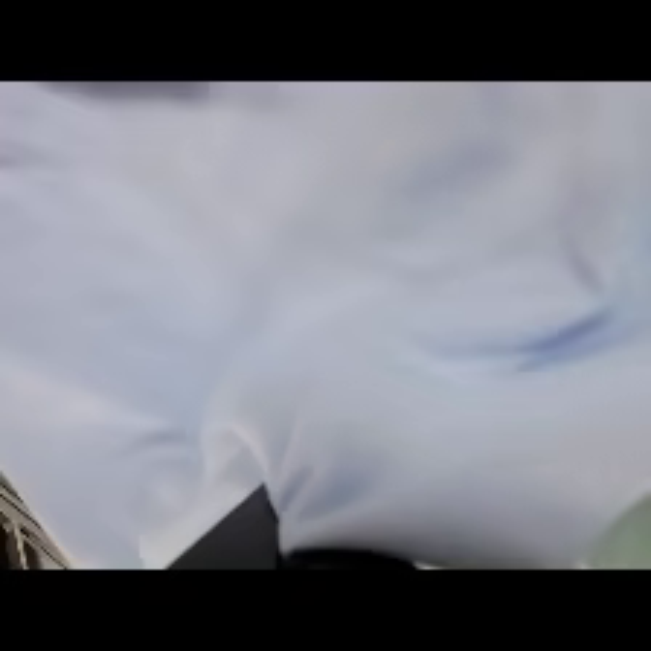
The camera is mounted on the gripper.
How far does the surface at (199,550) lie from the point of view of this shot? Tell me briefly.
138 millimeters from the camera.
